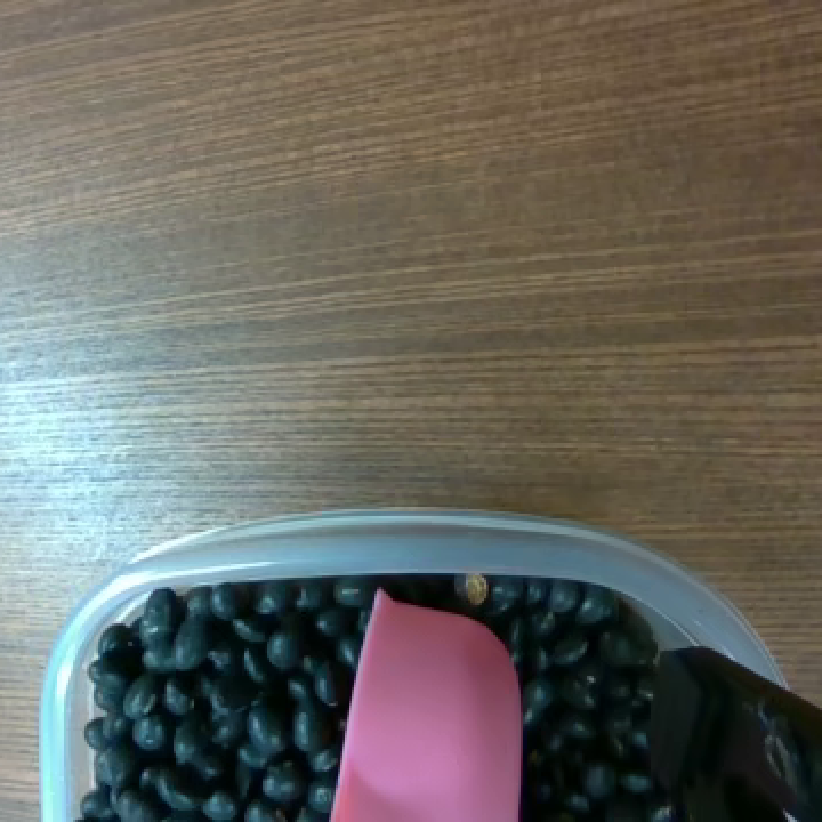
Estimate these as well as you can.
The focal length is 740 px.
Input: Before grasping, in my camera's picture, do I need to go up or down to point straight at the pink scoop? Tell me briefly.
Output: Down, as the camera sees it.
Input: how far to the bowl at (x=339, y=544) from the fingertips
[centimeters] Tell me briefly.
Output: My estimate: 7 centimeters.
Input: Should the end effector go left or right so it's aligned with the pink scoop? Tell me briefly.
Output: Right, as far as I can tell.
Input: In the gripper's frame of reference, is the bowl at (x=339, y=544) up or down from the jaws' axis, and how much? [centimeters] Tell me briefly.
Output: The gripper should go 2 centimeters down.
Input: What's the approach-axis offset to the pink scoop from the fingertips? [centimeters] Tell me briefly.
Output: 3 centimeters from the fingertips.
